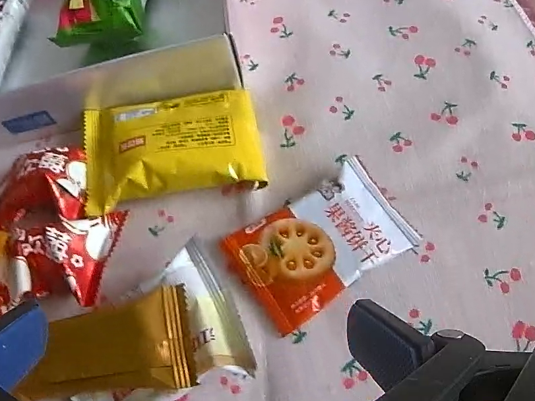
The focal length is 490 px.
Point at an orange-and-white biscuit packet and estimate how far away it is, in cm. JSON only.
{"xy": [313, 248], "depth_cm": 20.0}
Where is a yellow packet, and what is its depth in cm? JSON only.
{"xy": [195, 140], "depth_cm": 22.8}
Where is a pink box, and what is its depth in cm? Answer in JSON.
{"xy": [184, 54], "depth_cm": 23.6}
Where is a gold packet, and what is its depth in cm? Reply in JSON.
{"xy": [140, 343], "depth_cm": 18.0}
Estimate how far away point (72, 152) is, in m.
0.24
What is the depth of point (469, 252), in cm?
18.9
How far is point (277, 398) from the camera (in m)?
0.18
